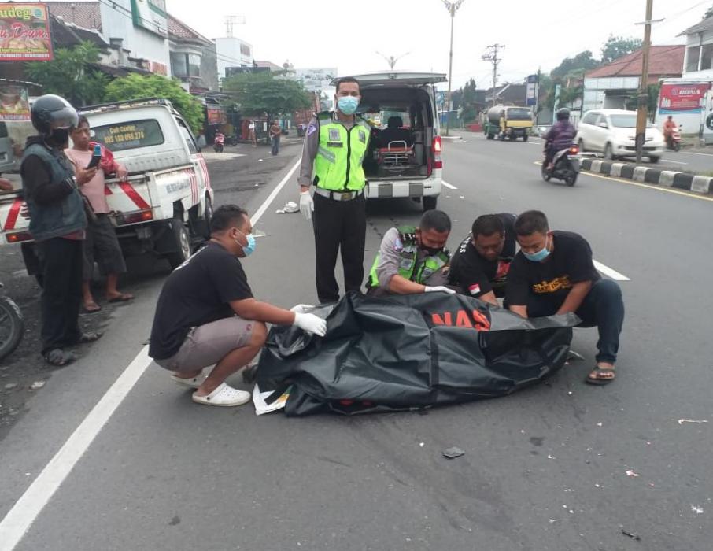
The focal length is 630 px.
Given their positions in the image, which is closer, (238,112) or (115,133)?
(115,133)

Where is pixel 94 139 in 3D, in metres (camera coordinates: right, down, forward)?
(-3.10, -1.61, 7.52)

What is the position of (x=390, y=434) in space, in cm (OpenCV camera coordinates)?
(18, 84, 334)

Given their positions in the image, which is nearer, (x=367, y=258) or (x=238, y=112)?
(x=367, y=258)

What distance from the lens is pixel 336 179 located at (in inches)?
201

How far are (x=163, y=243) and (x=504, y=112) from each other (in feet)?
112

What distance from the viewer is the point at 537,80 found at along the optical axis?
66.1 meters

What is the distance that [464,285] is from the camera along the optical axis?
168 inches

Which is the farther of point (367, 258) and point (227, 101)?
point (227, 101)

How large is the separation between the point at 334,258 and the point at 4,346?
2.55 m

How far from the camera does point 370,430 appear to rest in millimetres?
3391

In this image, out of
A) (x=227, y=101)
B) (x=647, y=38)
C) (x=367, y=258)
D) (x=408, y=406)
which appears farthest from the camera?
(x=227, y=101)

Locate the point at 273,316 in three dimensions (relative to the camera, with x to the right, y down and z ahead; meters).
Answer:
(-0.48, 0.23, 3.64)

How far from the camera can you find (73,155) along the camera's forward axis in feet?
18.7

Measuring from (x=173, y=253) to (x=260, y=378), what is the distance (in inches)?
130

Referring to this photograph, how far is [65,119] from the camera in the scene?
14.6 feet

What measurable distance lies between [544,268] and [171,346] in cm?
233

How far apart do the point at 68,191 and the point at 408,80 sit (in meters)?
5.25

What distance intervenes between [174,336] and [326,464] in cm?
117

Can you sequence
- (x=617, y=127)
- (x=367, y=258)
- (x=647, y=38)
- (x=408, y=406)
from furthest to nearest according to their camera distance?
(x=617, y=127)
(x=647, y=38)
(x=367, y=258)
(x=408, y=406)

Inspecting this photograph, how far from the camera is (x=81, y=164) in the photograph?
5.66 metres

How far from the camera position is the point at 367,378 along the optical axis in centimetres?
356

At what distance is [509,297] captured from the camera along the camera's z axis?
405 centimetres
